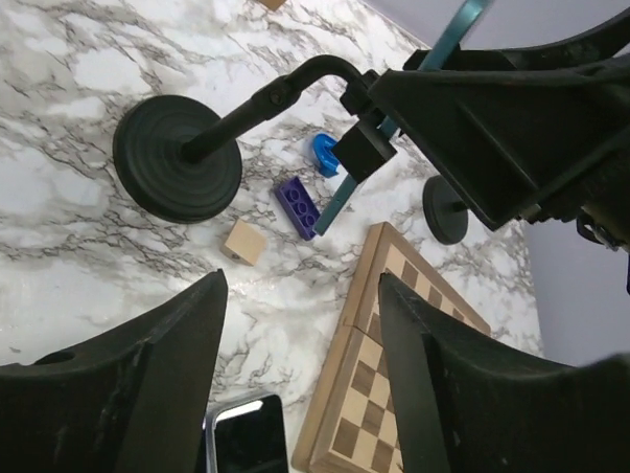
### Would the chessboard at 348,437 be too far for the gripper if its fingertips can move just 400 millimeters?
no

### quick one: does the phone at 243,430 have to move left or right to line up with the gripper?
right

